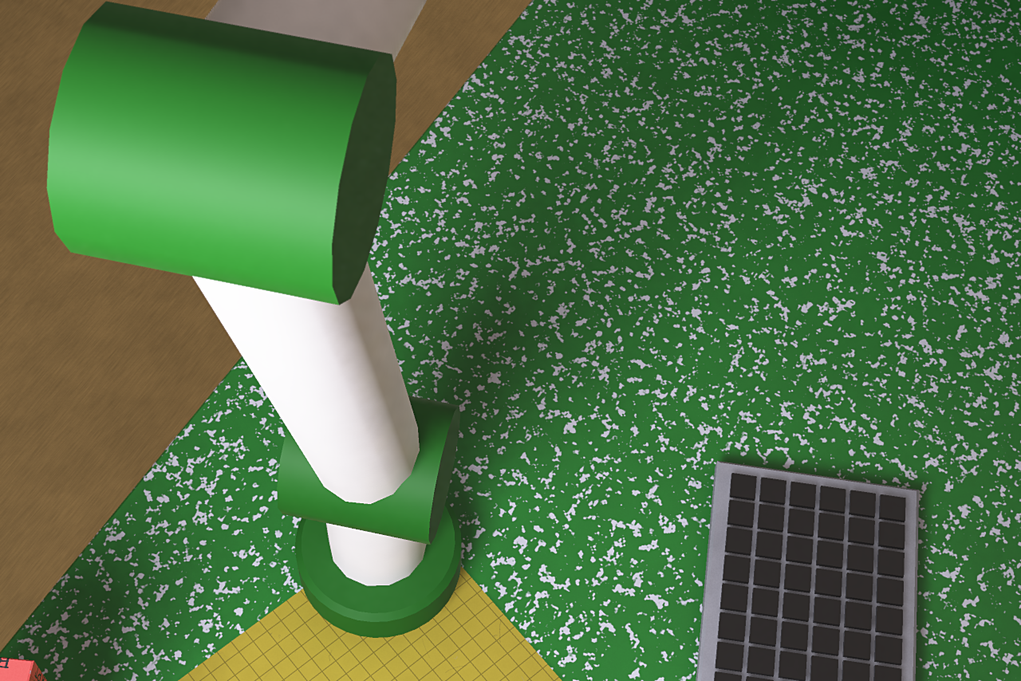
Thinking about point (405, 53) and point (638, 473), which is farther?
point (405, 53)

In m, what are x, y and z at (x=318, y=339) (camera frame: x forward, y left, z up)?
(0.587, 0.069, 0.000)

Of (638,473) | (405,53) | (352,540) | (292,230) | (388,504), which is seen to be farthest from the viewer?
(405,53)

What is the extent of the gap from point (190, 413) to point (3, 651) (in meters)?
0.780

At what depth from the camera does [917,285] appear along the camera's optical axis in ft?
3.742

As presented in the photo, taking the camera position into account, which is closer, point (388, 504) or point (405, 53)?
point (388, 504)

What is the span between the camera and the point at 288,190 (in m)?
0.453

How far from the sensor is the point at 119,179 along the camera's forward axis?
45.9 centimetres

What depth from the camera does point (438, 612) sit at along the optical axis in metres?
1.001

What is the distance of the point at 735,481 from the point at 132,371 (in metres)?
0.928

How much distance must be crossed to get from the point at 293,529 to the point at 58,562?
0.720 meters

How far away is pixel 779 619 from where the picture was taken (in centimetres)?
99.8

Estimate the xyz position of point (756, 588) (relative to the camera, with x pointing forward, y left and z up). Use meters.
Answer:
(1.004, -0.151, -0.153)

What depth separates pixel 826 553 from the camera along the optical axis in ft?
3.338

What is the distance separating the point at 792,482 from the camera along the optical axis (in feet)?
3.417

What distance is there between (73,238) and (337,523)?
432mm

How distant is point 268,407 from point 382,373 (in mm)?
405

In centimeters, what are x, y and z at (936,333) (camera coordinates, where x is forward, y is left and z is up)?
(112.1, -29.2, 0.5)

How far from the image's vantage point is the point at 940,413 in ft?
3.575

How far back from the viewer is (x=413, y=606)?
97.2 cm

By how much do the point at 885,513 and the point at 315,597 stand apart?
361 mm

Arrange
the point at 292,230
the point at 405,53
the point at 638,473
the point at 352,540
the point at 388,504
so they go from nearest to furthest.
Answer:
the point at 292,230
the point at 388,504
the point at 352,540
the point at 638,473
the point at 405,53
